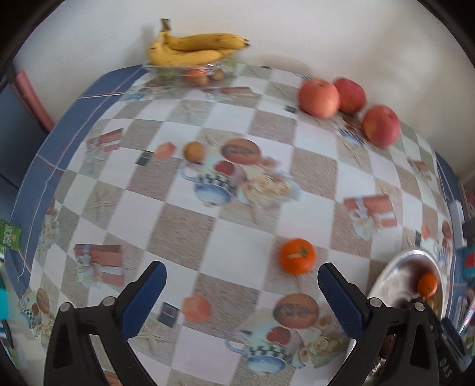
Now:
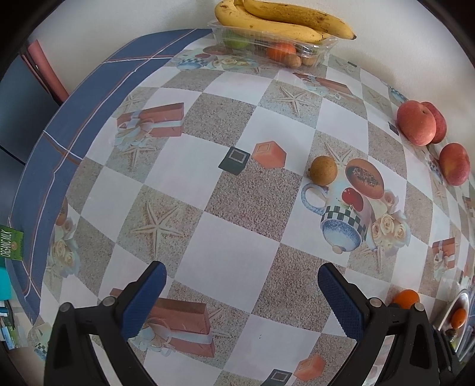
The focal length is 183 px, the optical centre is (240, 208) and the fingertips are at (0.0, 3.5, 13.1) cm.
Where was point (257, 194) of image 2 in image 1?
[154, 175]
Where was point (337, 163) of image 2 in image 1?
[213, 146]
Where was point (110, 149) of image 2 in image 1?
[81, 162]
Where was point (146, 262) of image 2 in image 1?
[94, 223]
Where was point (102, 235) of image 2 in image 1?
[73, 213]
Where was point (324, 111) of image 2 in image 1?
[214, 112]
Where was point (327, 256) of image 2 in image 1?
[199, 209]
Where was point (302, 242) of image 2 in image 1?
[179, 201]
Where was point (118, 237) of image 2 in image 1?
[81, 212]
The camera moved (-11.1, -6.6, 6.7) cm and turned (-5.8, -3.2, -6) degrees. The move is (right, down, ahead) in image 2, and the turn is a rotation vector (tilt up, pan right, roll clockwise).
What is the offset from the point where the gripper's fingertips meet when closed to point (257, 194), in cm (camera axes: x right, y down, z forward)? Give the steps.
Same point in image 1: (154, 175)
Lens distortion: too large to triangulate
Depth by eye ≈ 15.4 cm
Right of the camera = (x - centre x) · depth / focal length = (257 - 240) · 15.4 / 183 = 1.4 cm
Down from the camera = (y - centre y) · depth / focal length = (194 - 208) · 15.4 / 183 = -1.2 cm
Offset = (right, down, depth) - fingertips = (1.4, -1.2, 15.4) - (0.0, 3.5, 13.1) = (1.4, -4.7, 2.3) cm
Between the fingers? no
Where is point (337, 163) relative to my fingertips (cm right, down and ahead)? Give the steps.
Same point in image 1: (213, 146)
Lens distortion: too large to triangulate
Depth by eye ≈ 16.2 cm
Right of the camera ≈ 9.8 cm
Down from the camera ≈ -4.6 cm
Offset = (right, down, depth) - fingertips = (9.8, -4.6, 16.2) - (0.0, 3.5, 13.1) = (9.8, -8.1, 3.1) cm
Between the fingers? no
